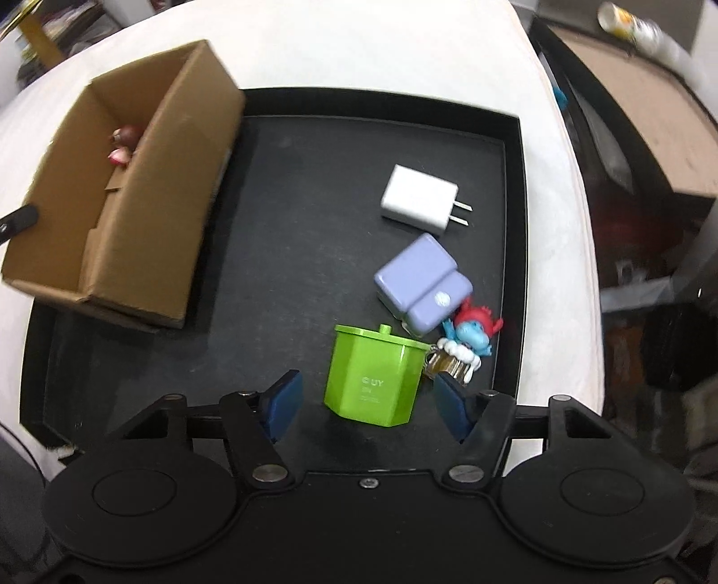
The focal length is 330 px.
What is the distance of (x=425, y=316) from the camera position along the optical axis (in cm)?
18.4

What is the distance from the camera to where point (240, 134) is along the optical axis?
0.266m

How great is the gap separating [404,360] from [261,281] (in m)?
0.123

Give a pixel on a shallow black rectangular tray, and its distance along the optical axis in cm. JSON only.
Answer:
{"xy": [295, 234], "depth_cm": 24.1}

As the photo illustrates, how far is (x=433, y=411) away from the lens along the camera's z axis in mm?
211

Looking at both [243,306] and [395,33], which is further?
[395,33]

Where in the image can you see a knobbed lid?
[384,334]

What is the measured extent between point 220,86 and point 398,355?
22.9cm

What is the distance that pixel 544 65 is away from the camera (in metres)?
0.350

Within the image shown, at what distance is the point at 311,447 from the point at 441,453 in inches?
3.44

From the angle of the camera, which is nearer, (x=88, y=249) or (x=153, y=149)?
(x=153, y=149)

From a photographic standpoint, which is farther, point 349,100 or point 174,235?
point 349,100

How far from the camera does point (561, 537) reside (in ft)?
0.117

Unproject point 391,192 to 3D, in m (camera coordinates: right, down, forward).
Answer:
(0.015, -0.072, 0.223)

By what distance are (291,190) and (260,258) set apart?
59 mm

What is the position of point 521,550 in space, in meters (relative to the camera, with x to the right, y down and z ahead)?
(0.023, 0.038, 0.036)

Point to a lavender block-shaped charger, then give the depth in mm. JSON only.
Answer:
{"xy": [422, 280], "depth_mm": 188}

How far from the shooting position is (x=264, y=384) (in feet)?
0.714

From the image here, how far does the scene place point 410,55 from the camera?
0.294m

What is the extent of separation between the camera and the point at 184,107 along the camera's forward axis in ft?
0.549

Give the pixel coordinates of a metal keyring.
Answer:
(468,342)
